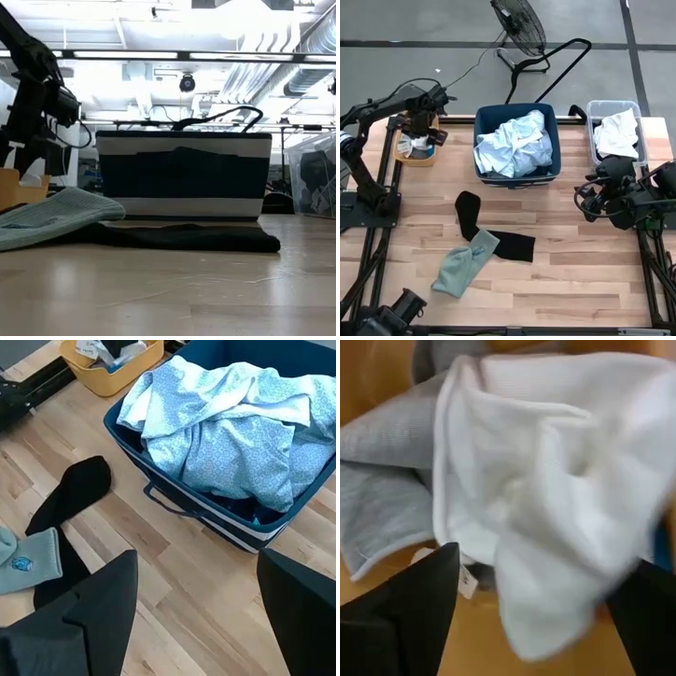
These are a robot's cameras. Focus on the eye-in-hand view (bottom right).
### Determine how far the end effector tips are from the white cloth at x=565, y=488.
Estimated at 4.0 cm.

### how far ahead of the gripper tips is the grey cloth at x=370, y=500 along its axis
2.1 cm.

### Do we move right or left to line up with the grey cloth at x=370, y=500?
Going by the photo, left.

